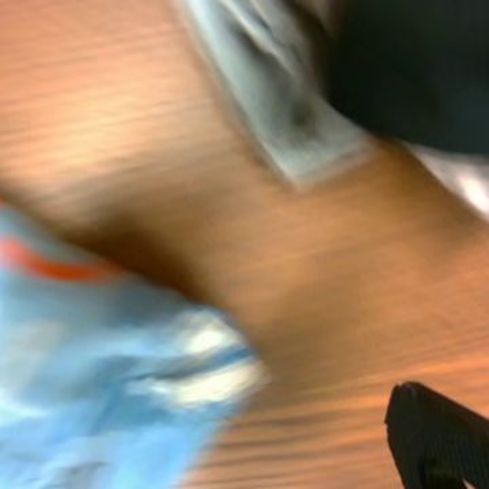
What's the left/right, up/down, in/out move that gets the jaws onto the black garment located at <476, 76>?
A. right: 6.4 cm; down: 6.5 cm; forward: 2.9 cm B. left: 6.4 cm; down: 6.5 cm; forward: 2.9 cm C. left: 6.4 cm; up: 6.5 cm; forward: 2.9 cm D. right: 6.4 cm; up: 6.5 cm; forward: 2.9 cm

D

